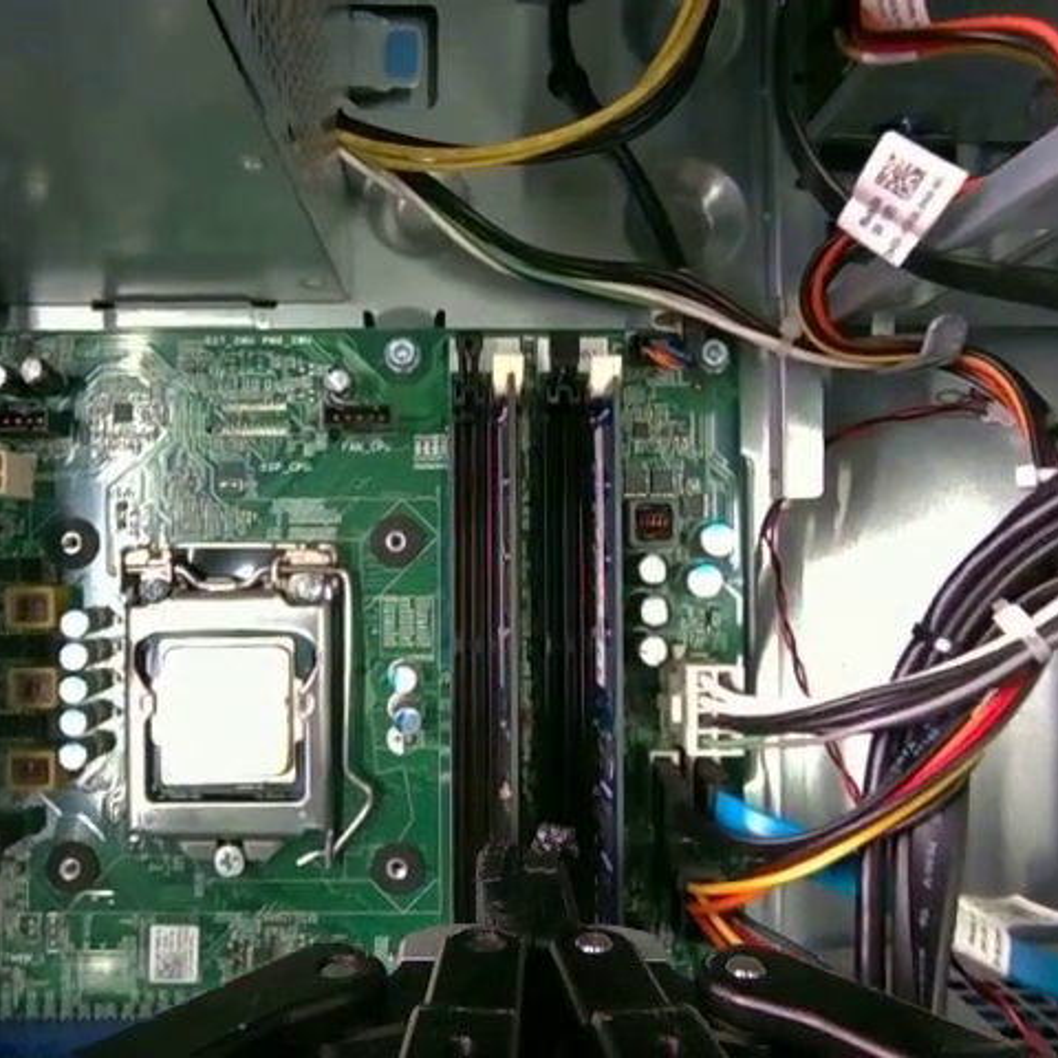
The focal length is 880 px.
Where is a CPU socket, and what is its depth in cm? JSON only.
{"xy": [239, 651], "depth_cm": 19.6}
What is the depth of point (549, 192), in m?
0.215
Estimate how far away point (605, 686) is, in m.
0.183
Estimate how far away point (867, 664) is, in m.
0.218
